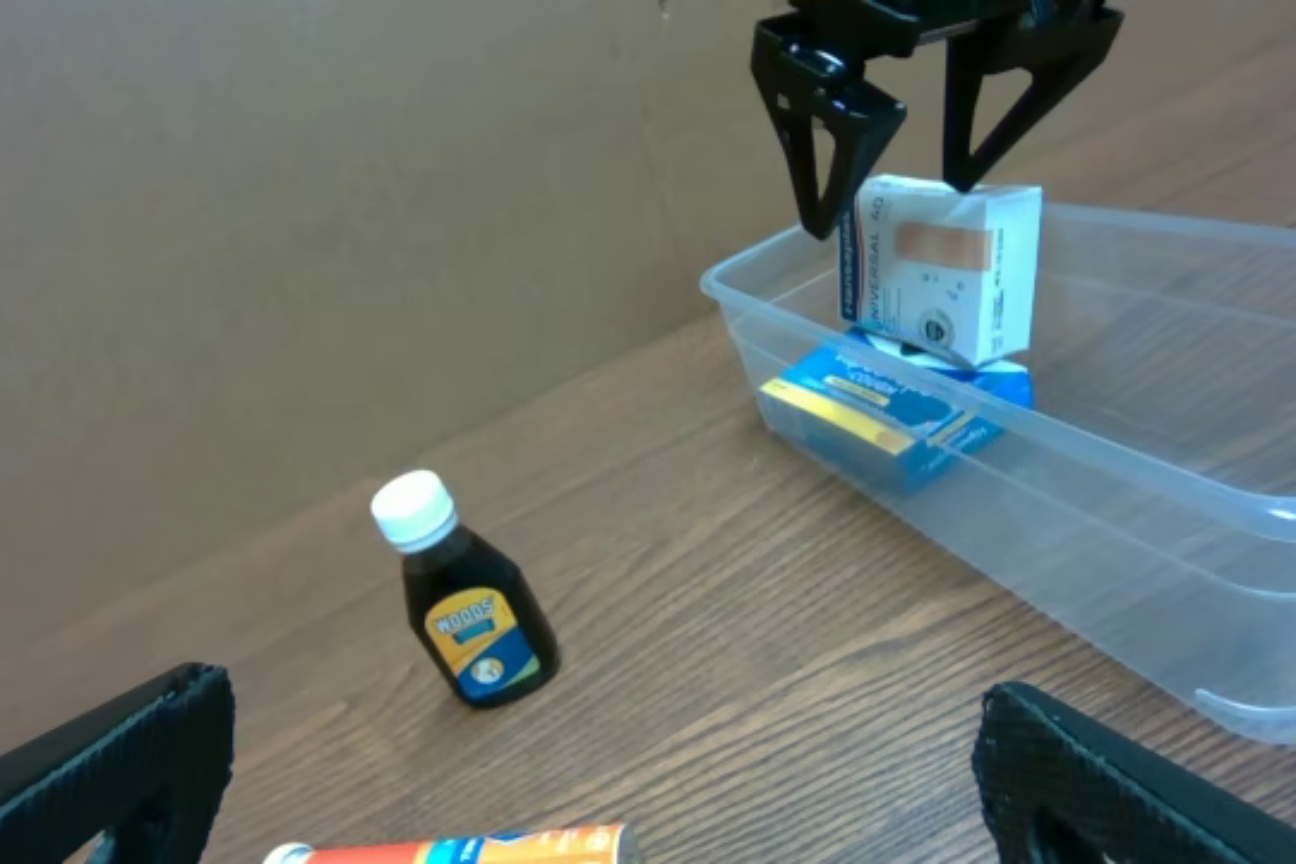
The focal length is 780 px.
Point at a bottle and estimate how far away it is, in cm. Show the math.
Location: (474, 613)
Edges: (409, 616), (509, 559)
Size in pixels = √((509 − 409)² + (616 − 559)²) = 115 px
Real size ≈ 4.8 cm
Distance from the camera = focal length × real size / size in pixels = 780 × 4.8 / 115 = 32.6 cm
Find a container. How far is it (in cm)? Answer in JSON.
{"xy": [1158, 505], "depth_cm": 20.6}
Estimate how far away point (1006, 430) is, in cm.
24.7
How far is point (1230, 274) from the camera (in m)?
0.280
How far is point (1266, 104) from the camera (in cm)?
59.1
